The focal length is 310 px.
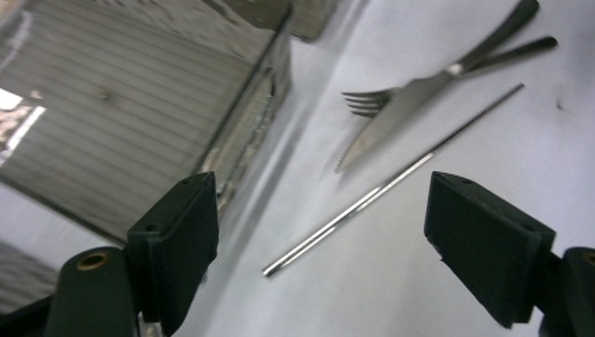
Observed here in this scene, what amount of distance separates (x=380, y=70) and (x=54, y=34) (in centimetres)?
28.1

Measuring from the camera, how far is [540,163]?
0.218 m

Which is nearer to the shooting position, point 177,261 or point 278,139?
point 177,261

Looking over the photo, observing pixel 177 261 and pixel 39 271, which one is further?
pixel 39 271

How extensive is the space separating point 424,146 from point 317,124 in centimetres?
8.1

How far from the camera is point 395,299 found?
7.59 inches

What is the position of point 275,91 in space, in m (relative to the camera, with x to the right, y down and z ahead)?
(-0.015, -0.052, 0.205)

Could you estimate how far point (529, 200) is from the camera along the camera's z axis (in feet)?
0.690

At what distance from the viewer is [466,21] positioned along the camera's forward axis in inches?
10.15

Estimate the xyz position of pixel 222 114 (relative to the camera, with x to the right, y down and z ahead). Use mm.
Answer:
(-58, -42, 234)

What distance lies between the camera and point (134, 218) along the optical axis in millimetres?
210

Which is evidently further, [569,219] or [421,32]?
[421,32]

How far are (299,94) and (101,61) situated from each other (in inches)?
6.62

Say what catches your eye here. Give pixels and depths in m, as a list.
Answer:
- chopstick (392, 181): 0.217 m

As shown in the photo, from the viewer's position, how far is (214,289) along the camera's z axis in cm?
19.7

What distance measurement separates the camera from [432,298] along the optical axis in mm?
192

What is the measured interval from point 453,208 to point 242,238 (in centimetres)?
15.1

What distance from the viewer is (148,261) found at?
63mm
